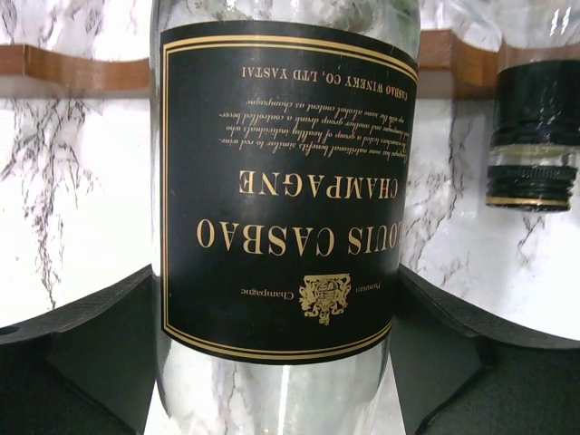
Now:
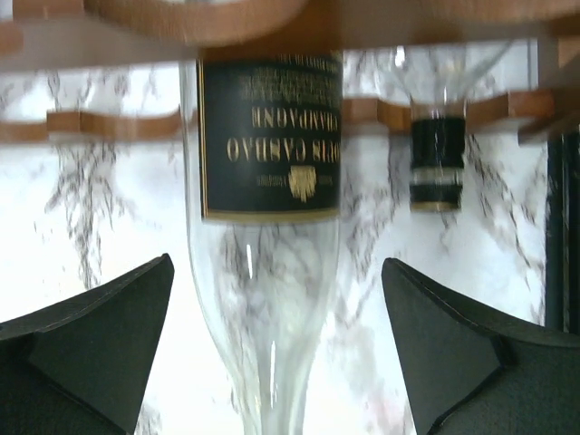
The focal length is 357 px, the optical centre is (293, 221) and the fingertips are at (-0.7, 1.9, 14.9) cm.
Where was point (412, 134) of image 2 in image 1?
[499, 93]
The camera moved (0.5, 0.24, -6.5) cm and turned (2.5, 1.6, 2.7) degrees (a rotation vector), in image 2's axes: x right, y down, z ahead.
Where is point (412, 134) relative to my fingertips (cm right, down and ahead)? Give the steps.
Match in image 1: (499, 93)
Lens distortion: small
Without the rotation = (499, 93) rotated by (-2.5, -1.6, -2.7) degrees = (477, 103)
Parallax in x = 477 − 412 = 65 px
Pixels from centre = 477 − 293 = 184 px
Depth = (focal length × move right − pixels from centre × move ahead) / parallax = (357 × 0.5 − 184 × (-6.5)) / 65 = (178.5 − (-1196)) / 65 = 1374.5 / 65 = 21.1 cm
Right of the camera = (x − centre x) × depth / focal length = (412 − 293) × 21.1 / 357 = 7.0 cm
Down from the camera = (y − centre y) × depth / focal length = (134 − 221) × 21.1 / 357 = -5.1 cm
From the fingertips = (right, down, depth) − fingertips = (7.0, -5.1, 21.1) − (-0.7, 1.9, 14.9) = (7.7, -7.0, 6.2) cm
Would closing now pinch that exact spot? no
